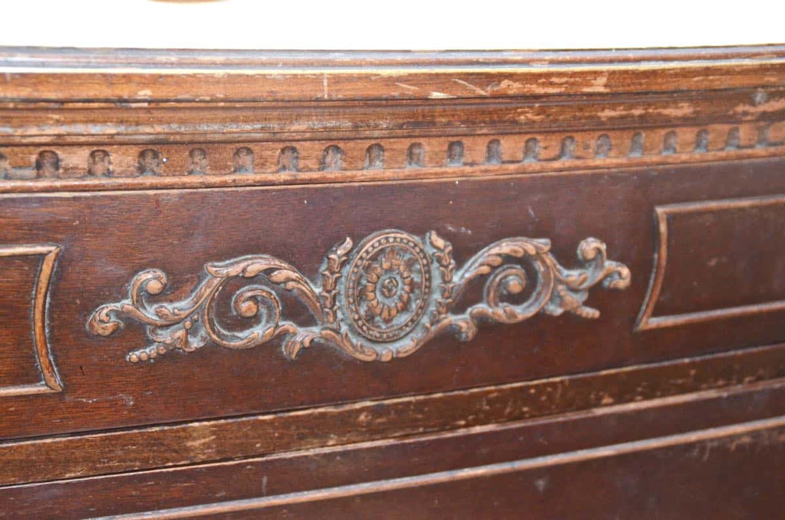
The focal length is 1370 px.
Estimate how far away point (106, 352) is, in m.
0.672
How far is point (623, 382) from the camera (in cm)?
78.5
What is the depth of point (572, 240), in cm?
74.0
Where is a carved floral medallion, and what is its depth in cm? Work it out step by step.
Position in the image: (366, 297)
Opposite edges: (87, 324), (628, 273)
Span in the image = √((628 - 87)² + (324 - 273)²) = 543 px
Real span ≈ 28.0 cm
Depth = focal length × real span / span in the image = 1370 × 28.0 / 543 = 70.6 cm
